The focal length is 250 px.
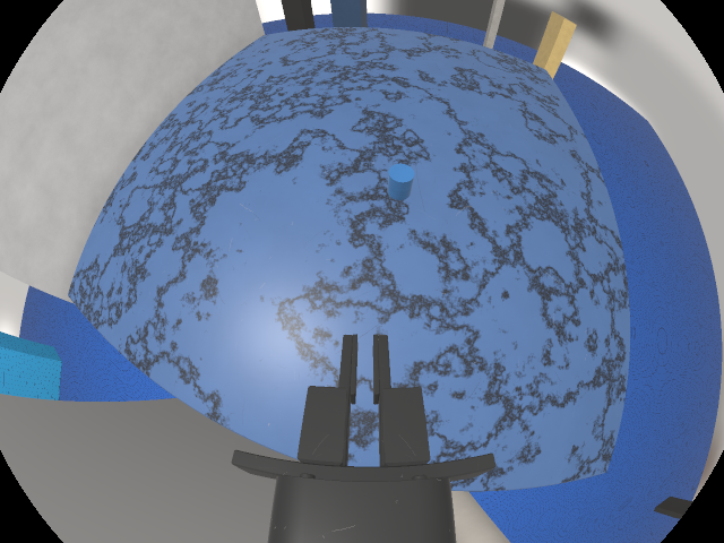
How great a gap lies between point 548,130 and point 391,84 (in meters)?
0.28

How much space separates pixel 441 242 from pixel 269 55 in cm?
60.4

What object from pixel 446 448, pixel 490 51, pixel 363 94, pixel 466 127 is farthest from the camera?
pixel 490 51

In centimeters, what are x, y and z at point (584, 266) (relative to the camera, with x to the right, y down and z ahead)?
(25.9, -0.6, 21.2)

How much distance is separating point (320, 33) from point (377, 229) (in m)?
0.67

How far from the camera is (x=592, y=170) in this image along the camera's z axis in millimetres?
265

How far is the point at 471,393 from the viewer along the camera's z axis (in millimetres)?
180

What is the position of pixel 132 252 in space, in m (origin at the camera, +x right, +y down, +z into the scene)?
(-0.316, -0.026, 0.244)

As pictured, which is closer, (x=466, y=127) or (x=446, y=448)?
(x=446, y=448)

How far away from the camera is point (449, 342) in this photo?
19.7 centimetres

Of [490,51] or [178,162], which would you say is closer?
[178,162]

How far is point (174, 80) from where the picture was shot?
33.4cm

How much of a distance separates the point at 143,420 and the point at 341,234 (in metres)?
0.65

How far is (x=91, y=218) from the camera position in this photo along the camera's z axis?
0.26 metres

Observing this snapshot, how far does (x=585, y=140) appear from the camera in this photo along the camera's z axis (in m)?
0.29

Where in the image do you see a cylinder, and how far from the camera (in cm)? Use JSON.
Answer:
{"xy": [399, 181], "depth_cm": 21.9}

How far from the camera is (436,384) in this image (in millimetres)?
185

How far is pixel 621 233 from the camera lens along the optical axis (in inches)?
40.75
